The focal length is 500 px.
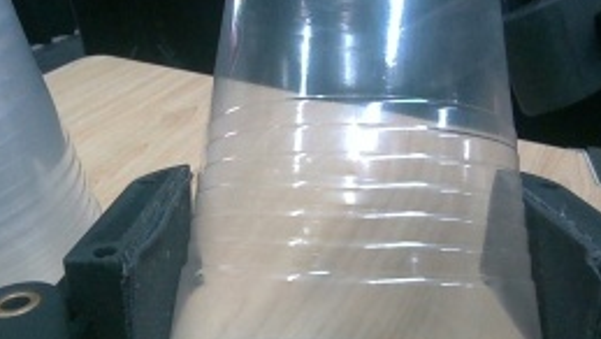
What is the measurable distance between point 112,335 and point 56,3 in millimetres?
2360

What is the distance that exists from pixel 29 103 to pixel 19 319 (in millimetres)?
59

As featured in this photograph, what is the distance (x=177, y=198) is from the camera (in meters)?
0.090

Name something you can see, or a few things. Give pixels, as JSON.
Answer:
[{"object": "cup", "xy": [365, 198]}]

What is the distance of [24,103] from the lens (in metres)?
0.106

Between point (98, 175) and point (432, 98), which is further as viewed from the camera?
point (98, 175)

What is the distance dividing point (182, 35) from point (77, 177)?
127.1 centimetres

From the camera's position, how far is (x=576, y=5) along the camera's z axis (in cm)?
10.5

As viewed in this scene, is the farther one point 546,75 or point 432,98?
point 546,75

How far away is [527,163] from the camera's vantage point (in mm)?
350

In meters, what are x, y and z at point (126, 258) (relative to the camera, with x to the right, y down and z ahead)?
(-0.025, 0.013, 0.070)

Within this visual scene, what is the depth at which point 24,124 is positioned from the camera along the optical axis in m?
0.106

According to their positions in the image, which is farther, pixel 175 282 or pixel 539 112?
pixel 539 112

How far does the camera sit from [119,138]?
38.8 cm

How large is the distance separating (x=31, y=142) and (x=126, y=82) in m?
0.392

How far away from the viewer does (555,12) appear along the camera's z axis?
0.105 m

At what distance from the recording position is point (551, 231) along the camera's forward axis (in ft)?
0.258

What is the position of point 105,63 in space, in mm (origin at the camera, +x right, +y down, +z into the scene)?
(-200, -108, 516)
